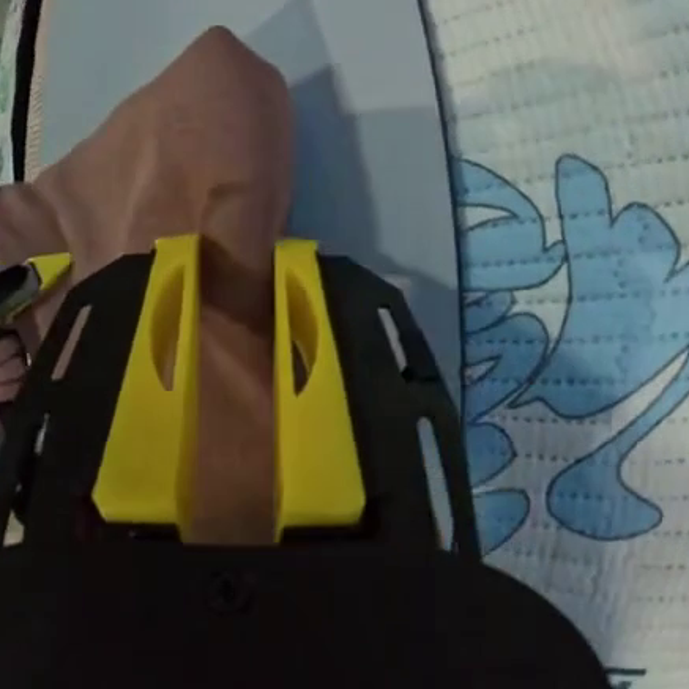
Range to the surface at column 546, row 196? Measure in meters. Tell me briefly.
From the viewpoint of this photo, the surface at column 546, row 196 is 0.146 m away.
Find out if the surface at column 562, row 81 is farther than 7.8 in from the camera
no
